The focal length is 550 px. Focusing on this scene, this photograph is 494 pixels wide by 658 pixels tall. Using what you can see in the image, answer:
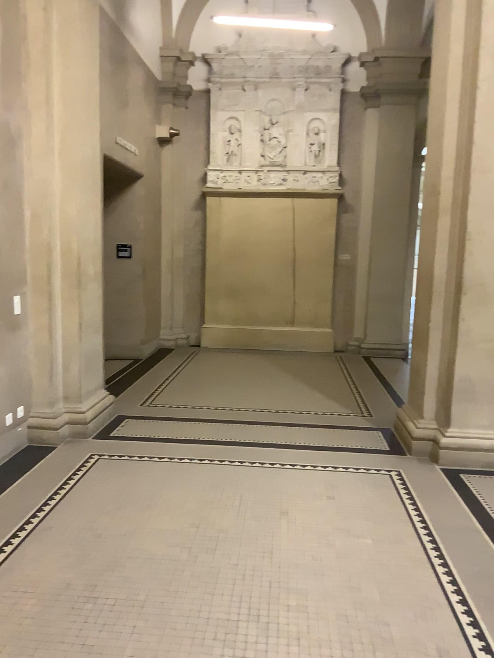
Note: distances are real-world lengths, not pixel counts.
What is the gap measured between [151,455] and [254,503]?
1.11 metres

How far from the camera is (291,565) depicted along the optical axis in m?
2.84

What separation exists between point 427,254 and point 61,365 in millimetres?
3183

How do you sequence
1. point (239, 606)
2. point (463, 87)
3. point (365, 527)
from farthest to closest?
point (463, 87)
point (365, 527)
point (239, 606)

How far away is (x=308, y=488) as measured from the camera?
3.78 meters

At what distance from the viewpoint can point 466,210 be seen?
13.8 feet

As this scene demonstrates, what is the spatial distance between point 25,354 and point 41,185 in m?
1.38

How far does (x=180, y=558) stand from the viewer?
2.88 m

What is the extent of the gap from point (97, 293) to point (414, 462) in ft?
9.89

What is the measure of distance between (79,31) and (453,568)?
475 cm

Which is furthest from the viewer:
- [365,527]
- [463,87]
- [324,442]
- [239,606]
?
[324,442]

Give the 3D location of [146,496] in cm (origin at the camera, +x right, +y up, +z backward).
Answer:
(-65, -114, -357)

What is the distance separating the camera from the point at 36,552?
287 centimetres

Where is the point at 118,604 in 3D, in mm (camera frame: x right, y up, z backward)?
(-583, -1291, -2498)

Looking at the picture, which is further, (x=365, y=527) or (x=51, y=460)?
(x=51, y=460)

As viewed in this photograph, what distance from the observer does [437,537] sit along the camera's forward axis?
3.15 metres

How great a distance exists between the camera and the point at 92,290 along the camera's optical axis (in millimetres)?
4770

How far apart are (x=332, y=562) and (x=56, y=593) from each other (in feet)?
4.51

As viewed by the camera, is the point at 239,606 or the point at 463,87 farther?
the point at 463,87

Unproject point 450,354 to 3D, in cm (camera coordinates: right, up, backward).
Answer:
(161, -26, -430)

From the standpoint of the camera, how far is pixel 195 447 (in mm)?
4480

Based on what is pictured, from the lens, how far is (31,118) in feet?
13.8
